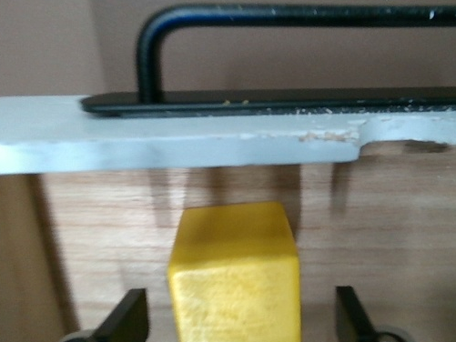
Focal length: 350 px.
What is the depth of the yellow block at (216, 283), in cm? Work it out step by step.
Physical size ≈ 5.0 cm
Endpoints: (170, 288), (298, 276)
Size in the image = √((298 - 170)² + (288 - 276)²) = 129 px
Distance from the camera = focal length × physical size / size in the image = 350 × 5.0 / 129 = 13.6 cm
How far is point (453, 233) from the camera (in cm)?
20.7
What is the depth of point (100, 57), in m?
0.251
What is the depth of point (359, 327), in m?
0.117
